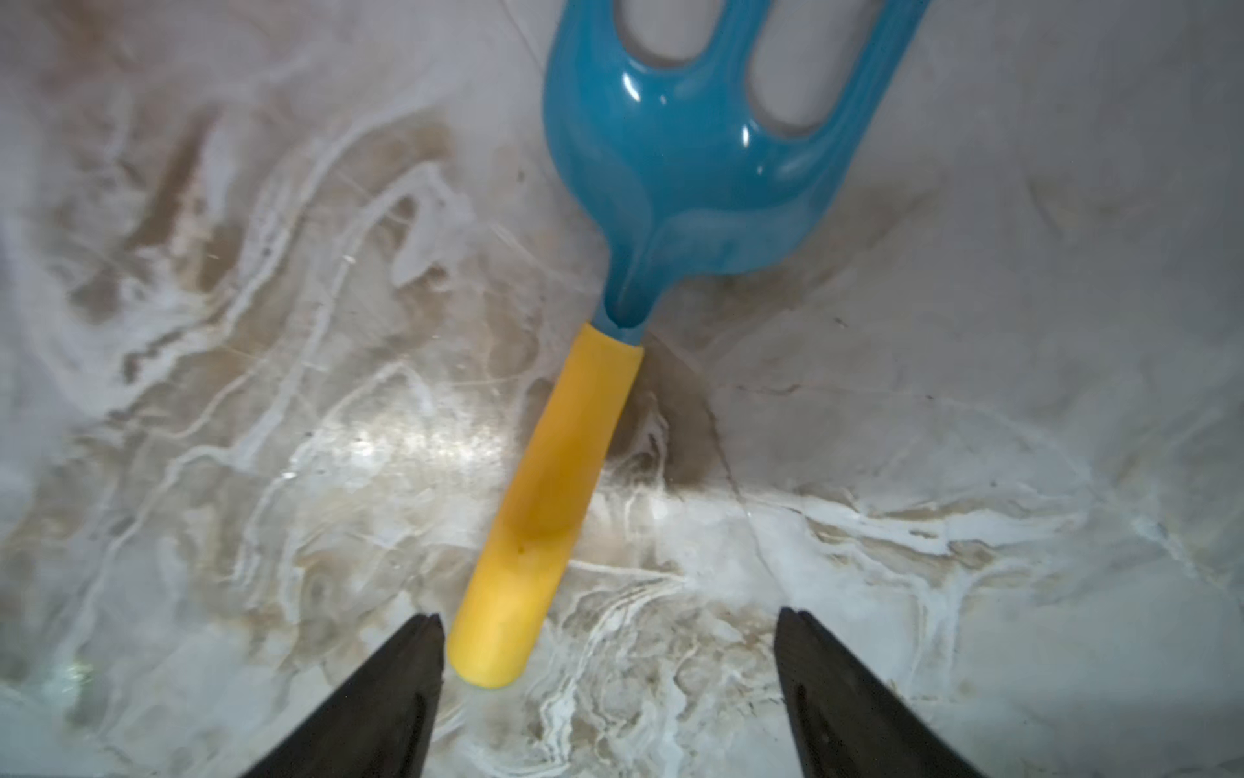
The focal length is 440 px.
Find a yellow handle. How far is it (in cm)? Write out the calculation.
Location: (545, 513)
Opposite edges: (475, 684), (610, 338)
Size in the image = √((610 - 475)² + (684 - 338)²) = 371 px
Physical size ≈ 9.5 cm
Distance from the camera = focal length × physical size / size in the image = 440 × 9.5 / 371 = 11.3 cm
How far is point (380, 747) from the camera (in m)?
0.073
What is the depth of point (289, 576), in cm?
14.2
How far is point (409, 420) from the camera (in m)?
0.126
